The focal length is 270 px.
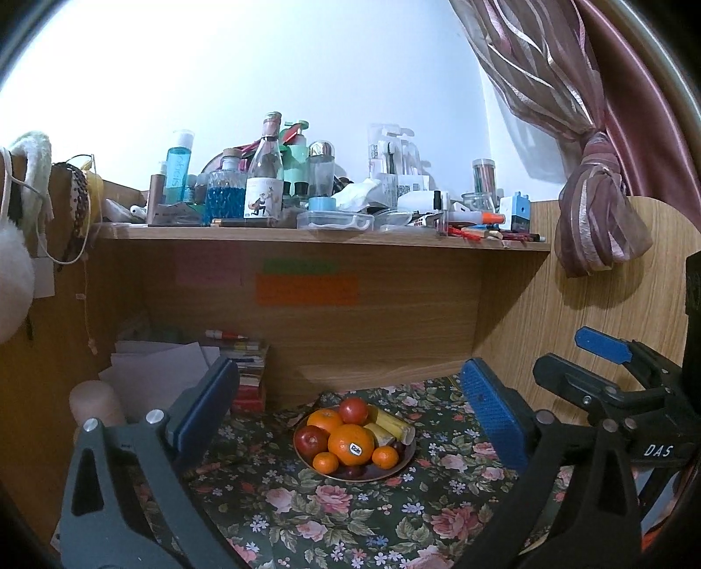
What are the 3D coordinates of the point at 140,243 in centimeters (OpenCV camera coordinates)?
(-43.2, -8.3, 42.7)

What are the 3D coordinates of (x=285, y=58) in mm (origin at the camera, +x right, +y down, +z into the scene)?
(-151, -523, 450)

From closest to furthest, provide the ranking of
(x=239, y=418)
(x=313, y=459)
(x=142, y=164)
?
(x=313, y=459), (x=239, y=418), (x=142, y=164)

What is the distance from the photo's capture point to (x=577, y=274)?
0.279m

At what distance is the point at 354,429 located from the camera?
0.346 metres

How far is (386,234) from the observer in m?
0.326

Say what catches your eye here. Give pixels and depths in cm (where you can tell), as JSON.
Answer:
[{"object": "brown plate", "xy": [408, 452], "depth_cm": 35.0}, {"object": "red tomato", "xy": [353, 410], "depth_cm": 37.7}, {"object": "floral tablecloth", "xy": [351, 517]}, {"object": "red apple", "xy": [311, 441], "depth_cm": 33.3}]

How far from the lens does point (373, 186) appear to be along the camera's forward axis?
375 millimetres

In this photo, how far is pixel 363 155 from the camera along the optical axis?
20.81 inches

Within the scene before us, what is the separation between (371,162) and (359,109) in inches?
6.24

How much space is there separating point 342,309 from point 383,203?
23.1cm

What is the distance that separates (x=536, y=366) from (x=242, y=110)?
2.060 feet

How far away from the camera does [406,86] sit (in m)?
0.520

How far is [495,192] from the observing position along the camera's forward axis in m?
0.510

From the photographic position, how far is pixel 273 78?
1.491 ft

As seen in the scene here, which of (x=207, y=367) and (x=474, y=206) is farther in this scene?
(x=474, y=206)

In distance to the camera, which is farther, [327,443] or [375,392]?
[375,392]

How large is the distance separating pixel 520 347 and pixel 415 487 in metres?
0.355
